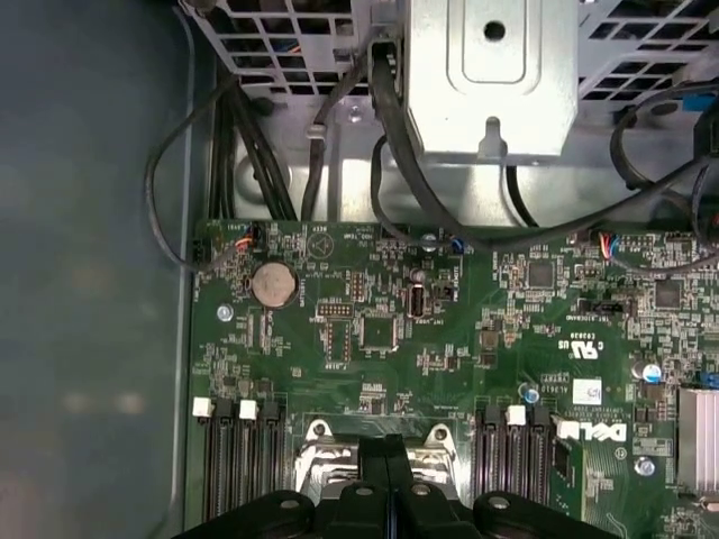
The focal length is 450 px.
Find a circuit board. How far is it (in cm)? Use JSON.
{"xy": [547, 358], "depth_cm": 20.4}
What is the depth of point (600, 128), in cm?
22.0
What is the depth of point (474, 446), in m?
0.20
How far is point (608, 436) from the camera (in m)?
0.20
